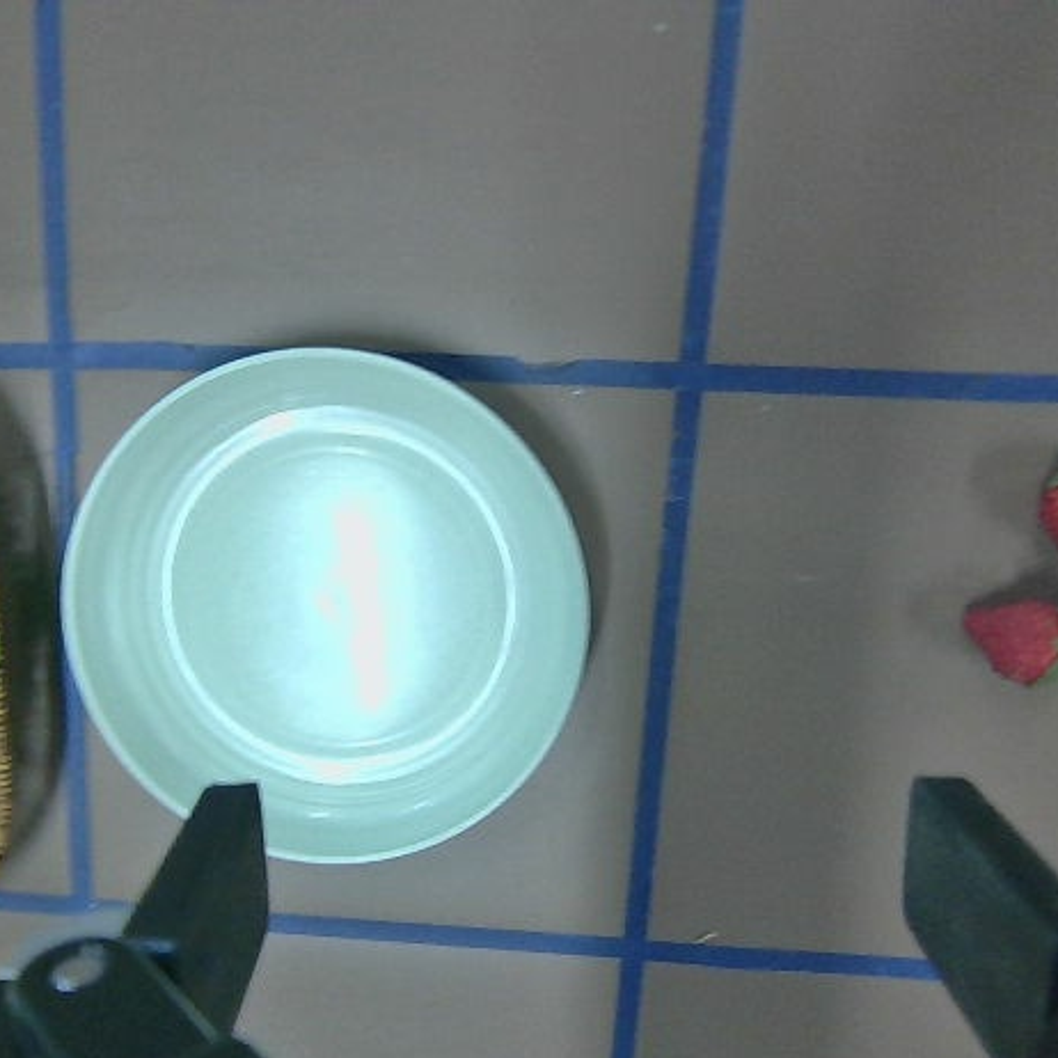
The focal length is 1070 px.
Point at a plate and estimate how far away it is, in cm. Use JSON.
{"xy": [328, 594], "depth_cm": 41.5}
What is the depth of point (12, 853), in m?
0.462
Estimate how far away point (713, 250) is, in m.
0.380
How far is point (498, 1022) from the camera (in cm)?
46.3
